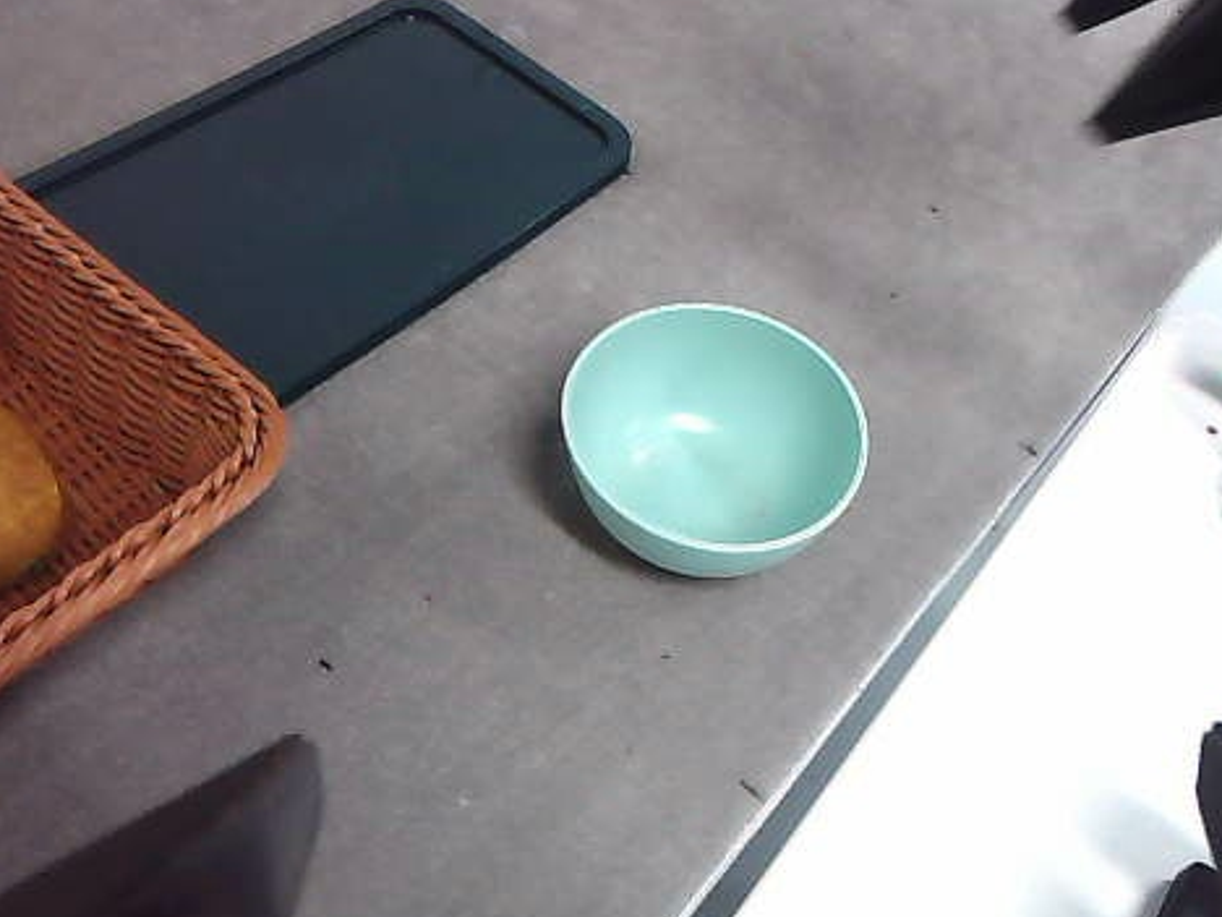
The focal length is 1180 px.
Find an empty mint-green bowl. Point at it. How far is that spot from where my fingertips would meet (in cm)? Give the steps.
Where the fingertips would meet: pixel (773, 761), depth ≈ 12.3 cm
Empty mint-green bowl: pixel (711, 434), depth ≈ 51.8 cm
Forward = object depth − fingertip depth = 51.8 − 12.3 = 39.5 cm
Right of the fingertips ≈ -2.4 cm
Down from the fingertips ≈ -4.8 cm
Straight-line distance = √(forward² + right² + down²) = √(39.5² + (-2.4)² + (-4.8)²) = 39.9 cm
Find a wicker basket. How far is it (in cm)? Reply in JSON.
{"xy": [116, 372], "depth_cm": 43.0}
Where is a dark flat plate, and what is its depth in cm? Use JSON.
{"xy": [327, 189], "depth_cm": 55.3}
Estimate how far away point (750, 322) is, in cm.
50.8
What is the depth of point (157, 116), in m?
0.555
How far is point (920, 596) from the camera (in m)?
0.496
